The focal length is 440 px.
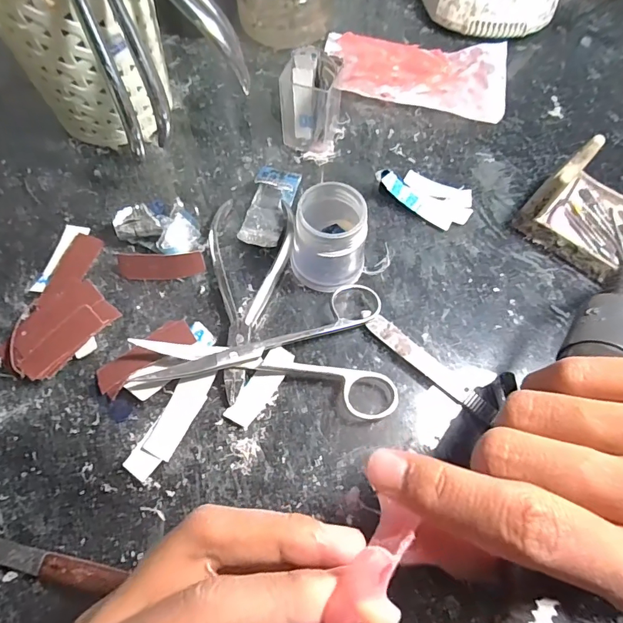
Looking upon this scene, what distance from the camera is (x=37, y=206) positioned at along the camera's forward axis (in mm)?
284

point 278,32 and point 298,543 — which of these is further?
point 278,32

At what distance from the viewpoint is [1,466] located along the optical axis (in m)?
0.216

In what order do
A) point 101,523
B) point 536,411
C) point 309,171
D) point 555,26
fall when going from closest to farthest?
point 536,411, point 101,523, point 309,171, point 555,26

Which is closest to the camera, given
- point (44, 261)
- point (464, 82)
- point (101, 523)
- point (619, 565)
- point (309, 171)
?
point (619, 565)

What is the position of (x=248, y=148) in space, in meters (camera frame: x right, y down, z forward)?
(-0.045, -0.116, 0.312)

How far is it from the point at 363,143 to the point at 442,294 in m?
0.129

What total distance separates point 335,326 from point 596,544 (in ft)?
0.524

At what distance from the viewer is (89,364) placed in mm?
239

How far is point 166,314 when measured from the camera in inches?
9.98

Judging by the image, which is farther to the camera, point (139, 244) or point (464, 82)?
point (464, 82)

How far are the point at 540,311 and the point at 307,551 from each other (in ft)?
0.688

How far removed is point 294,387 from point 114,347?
0.103m

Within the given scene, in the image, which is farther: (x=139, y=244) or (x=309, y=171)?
(x=309, y=171)

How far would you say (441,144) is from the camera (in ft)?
1.050

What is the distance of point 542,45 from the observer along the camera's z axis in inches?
14.71

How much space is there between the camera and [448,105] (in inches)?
13.10

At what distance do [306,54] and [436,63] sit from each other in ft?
0.440

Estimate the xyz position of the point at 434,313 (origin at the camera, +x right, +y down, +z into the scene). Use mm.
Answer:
(73, 1, 261)

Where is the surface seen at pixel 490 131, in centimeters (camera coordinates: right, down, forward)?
(13.4, -13.4, 32.7)

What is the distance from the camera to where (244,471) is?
0.218 m

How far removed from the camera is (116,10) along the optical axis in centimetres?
22.2

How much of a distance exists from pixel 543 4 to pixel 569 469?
1.272 ft
